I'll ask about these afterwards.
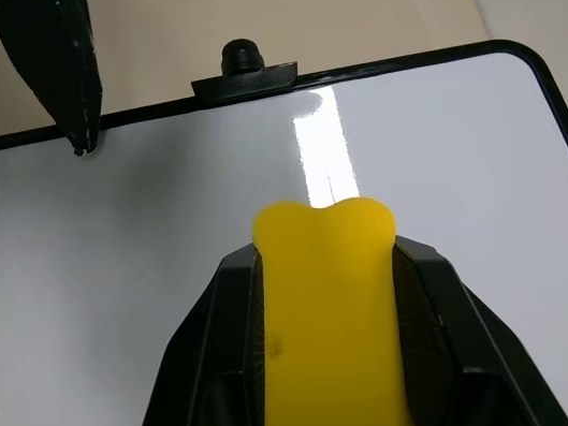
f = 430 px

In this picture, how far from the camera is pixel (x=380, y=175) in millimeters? 116 millimeters
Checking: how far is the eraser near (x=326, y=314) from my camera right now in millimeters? 85 millimeters
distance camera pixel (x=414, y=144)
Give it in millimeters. 118 millimeters
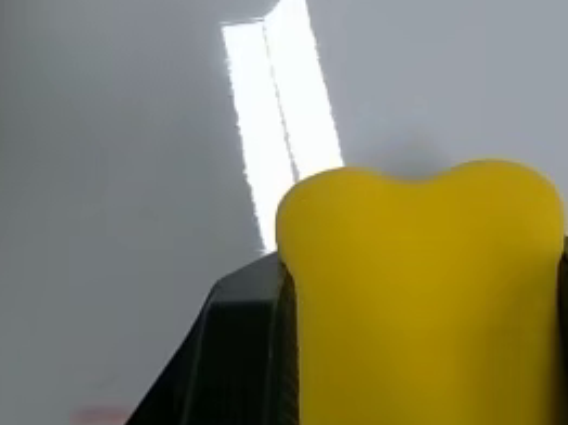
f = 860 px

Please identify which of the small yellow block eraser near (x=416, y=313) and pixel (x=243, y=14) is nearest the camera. the small yellow block eraser near (x=416, y=313)
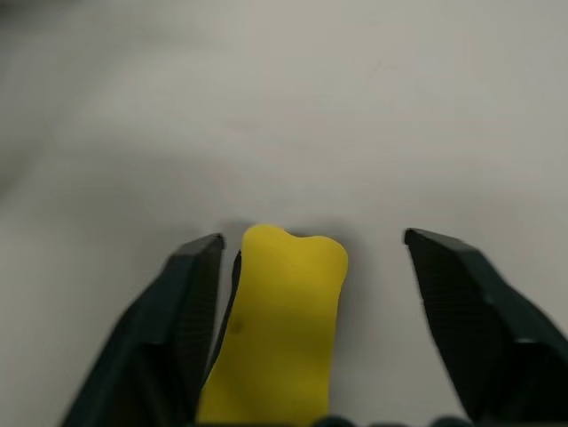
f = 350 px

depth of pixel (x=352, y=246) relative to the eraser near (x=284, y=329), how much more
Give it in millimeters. 30 millimeters
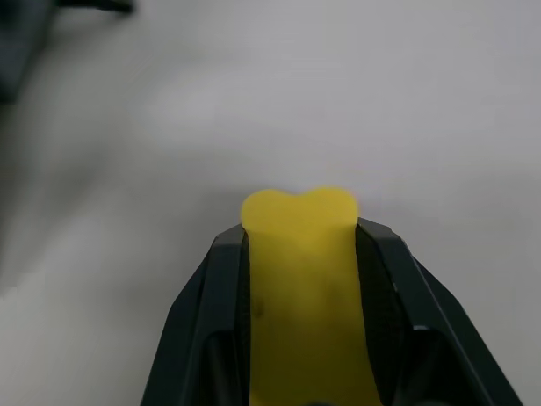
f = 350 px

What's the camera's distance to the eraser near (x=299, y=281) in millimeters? 87 millimeters
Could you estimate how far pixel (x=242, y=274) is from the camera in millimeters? 75 millimeters
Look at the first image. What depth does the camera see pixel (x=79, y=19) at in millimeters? 107 millimeters
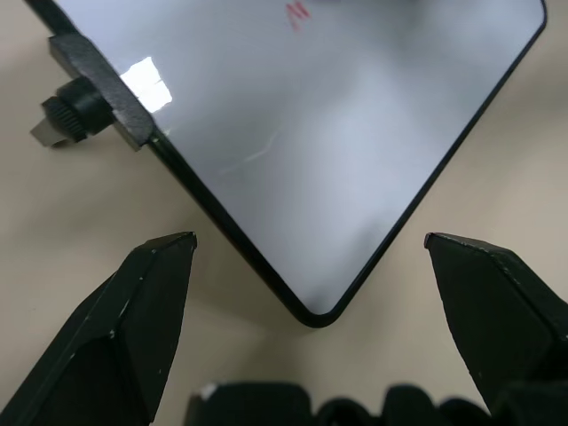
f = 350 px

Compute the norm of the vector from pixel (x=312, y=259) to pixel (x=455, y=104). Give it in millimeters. 110 millimeters
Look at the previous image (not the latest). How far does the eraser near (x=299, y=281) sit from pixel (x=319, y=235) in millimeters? 13 millimeters
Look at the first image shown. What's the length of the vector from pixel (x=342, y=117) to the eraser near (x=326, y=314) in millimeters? 60 millimeters
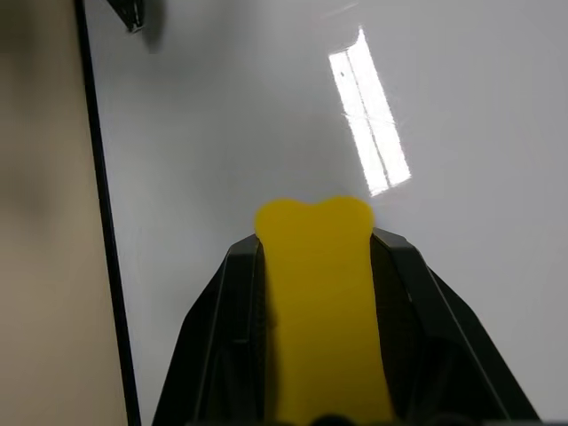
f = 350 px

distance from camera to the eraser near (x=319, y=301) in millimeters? 81 millimeters
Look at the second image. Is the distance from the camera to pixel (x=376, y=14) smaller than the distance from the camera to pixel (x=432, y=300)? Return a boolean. false
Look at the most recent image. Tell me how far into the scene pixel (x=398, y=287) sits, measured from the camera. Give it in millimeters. 72 millimeters
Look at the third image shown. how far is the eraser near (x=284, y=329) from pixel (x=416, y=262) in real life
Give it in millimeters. 45 millimeters
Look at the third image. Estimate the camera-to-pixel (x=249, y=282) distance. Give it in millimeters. 118 millimeters
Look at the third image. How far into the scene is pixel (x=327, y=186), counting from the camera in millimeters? 154 millimeters
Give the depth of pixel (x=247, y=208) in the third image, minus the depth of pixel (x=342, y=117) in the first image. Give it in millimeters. 25 millimeters
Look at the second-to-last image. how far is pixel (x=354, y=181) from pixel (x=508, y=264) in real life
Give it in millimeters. 65 millimeters
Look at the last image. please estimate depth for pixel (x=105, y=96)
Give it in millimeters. 159 millimeters
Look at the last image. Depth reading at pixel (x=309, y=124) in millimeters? 142 millimeters
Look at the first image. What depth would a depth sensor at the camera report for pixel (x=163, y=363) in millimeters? 64 millimeters
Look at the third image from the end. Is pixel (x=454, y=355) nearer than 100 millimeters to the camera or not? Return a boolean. true
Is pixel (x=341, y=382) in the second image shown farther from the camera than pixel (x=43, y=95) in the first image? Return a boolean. false
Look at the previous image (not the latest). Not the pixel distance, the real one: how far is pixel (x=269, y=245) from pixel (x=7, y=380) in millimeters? 85 millimeters
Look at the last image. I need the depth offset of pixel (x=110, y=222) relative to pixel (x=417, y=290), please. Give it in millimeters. 84 millimeters
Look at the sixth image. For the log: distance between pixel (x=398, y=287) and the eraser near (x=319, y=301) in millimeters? 19 millimeters
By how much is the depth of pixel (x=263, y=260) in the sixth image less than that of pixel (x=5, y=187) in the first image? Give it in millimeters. 29 millimeters
